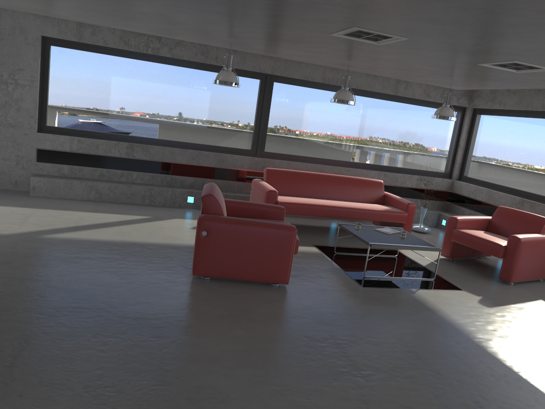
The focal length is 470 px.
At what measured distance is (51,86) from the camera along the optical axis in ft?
24.9

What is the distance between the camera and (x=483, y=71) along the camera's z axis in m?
5.71

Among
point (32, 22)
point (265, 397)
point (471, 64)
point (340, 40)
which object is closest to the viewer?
point (265, 397)

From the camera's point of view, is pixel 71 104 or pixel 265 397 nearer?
pixel 265 397

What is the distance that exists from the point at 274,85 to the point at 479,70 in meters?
3.80

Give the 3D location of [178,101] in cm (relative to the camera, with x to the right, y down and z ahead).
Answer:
(-162, -177, 816)

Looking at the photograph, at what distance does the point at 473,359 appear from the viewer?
4.00m

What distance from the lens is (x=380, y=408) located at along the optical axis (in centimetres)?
311

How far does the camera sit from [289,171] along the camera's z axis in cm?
804

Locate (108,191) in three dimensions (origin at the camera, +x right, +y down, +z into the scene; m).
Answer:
(-2.68, -0.20, 7.73)

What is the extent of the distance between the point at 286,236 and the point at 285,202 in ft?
7.50

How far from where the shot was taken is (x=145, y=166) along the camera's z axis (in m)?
8.10

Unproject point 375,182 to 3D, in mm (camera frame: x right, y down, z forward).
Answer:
(1852, -388, 8487)

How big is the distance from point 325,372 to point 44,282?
2.66 m

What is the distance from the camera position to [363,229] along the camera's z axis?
21.1ft

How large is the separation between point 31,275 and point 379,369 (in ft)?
10.6

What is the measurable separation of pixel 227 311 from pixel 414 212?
4.63 metres

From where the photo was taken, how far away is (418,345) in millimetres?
4114

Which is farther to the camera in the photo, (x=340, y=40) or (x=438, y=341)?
(x=340, y=40)

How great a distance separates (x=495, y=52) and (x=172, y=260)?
397cm

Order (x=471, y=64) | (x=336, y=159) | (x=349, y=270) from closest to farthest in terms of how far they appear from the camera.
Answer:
(x=471, y=64) < (x=349, y=270) < (x=336, y=159)

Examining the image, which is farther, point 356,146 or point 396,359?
point 356,146

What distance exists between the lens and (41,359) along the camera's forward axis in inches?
123
